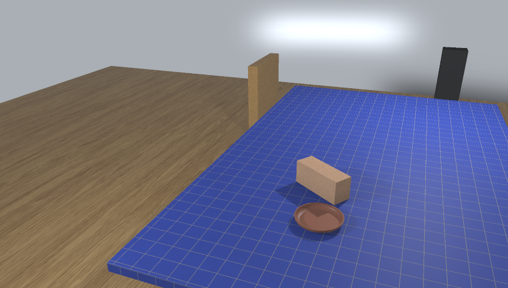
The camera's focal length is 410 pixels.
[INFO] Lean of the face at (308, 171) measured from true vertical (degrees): 0°
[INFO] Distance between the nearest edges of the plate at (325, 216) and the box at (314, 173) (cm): 3.1 cm
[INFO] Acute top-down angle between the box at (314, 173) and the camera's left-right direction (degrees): 56°
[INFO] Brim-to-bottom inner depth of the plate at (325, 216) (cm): 1.4 cm
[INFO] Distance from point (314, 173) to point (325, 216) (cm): 15.6 cm
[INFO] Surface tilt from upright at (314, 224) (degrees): 90°
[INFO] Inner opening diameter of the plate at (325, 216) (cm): 12.9 cm
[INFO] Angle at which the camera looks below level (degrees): 24°
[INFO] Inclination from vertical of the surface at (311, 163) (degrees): 90°
